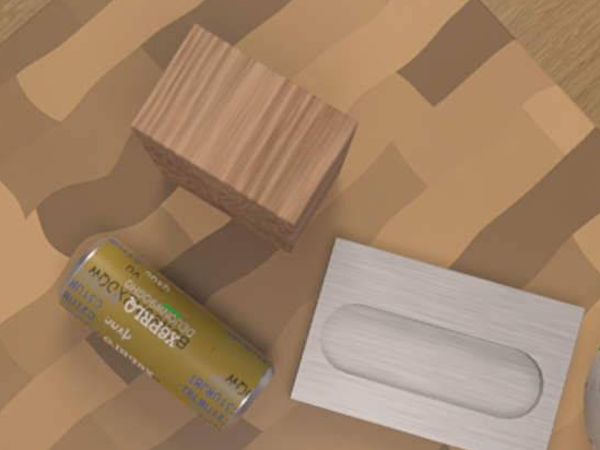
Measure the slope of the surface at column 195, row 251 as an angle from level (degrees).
0

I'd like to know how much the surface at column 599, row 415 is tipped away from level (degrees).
88

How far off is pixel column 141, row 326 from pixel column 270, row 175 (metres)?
0.148

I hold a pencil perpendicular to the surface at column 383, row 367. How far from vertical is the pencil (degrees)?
0

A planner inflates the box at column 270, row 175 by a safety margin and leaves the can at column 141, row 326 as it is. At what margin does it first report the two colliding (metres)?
0.051

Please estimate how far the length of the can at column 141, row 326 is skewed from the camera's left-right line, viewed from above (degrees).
38

